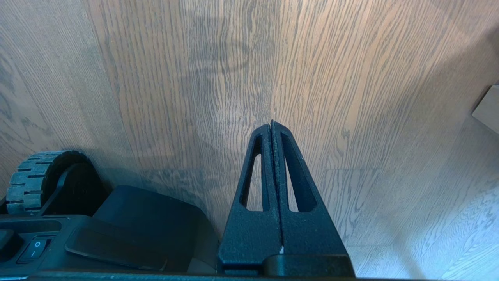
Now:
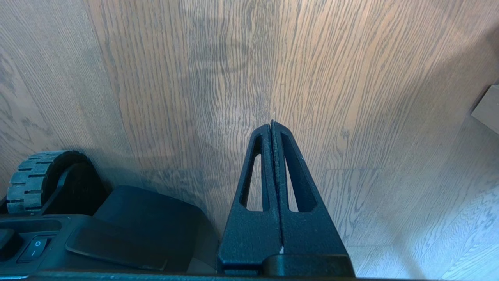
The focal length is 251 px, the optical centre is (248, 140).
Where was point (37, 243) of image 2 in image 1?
[37, 244]
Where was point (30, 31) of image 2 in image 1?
[29, 30]
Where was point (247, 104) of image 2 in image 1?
[248, 103]
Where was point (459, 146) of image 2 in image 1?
[460, 146]
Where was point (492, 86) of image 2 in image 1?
[493, 86]
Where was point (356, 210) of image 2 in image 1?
[356, 210]
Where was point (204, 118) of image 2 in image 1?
[204, 117]
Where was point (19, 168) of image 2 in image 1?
[19, 169]
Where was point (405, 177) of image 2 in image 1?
[405, 177]
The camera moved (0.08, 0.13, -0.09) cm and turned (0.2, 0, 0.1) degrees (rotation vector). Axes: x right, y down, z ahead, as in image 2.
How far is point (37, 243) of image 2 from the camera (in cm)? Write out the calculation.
Same point in image 1: (37, 244)
Lens distortion: small
With the camera's turn undone = (37, 244) rotated by (-0.2, 0, -0.1) degrees = (37, 245)
Disparity in y = 245 - 243 = 2 px, too small to triangulate
Depth ~ 32.6 cm
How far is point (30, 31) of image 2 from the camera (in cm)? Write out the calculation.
Same point in image 1: (29, 30)
Lens distortion: small
With the camera's turn undone = (29, 30) rotated by (-0.2, 0, -0.1) degrees = (29, 31)
Disparity in x = 29 - 30 = -1 px, too small to triangulate
Depth ~ 34.3 cm
